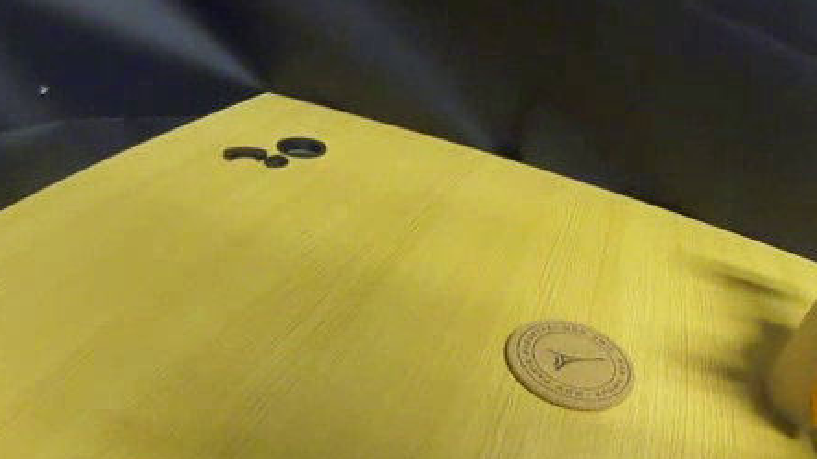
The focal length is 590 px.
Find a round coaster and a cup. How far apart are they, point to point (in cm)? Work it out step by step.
Round coaster: pixel (570, 365), depth ≈ 38.4 cm
Cup: pixel (806, 376), depth ≈ 35.4 cm
Gap across the image ≈ 16.5 cm
Depth gap = 38.4 - 35.4 = 3.0 cm
Straight-line distance = sqrt(gap across the image^2 + depth gap^2) = sqrt(16.5^2 + 3.0^2) = 16.8 cm
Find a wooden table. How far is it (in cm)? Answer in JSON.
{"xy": [130, 376], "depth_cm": 28.4}
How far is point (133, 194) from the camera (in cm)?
44.5
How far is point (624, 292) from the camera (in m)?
0.483
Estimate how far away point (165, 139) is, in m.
0.550
